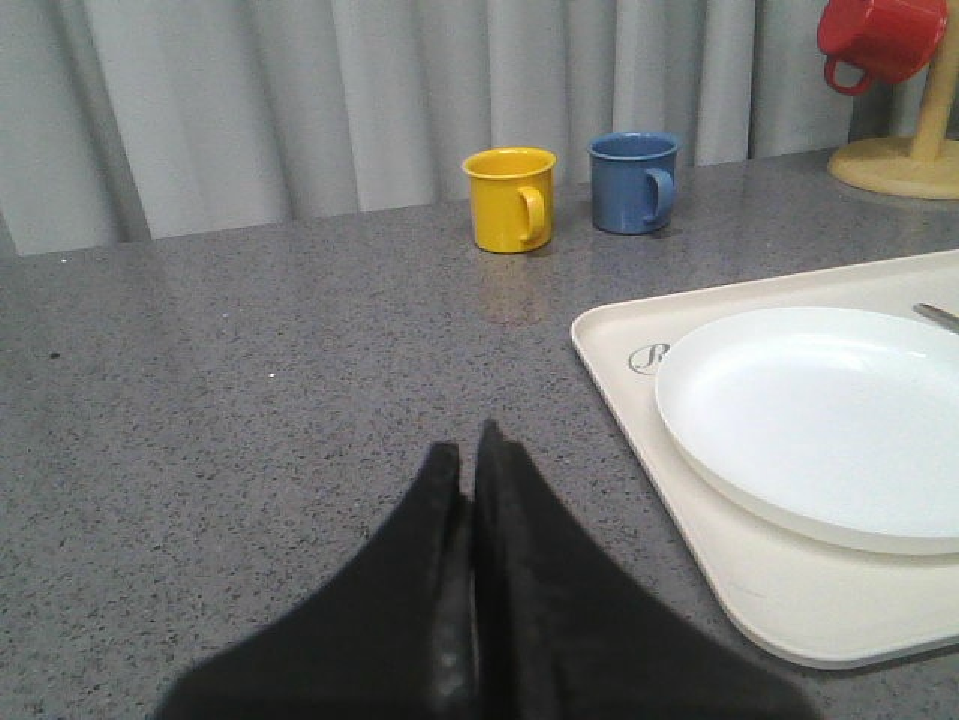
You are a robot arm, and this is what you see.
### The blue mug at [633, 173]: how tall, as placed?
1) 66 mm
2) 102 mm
1

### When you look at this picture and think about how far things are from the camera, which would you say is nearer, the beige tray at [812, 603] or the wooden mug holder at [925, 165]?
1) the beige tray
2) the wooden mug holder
1

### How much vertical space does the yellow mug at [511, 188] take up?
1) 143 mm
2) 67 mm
2

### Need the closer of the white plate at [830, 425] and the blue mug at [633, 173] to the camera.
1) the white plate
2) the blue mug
1

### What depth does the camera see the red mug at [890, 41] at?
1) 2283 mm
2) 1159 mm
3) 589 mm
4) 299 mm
3

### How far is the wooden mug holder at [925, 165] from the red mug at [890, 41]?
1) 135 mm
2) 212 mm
1

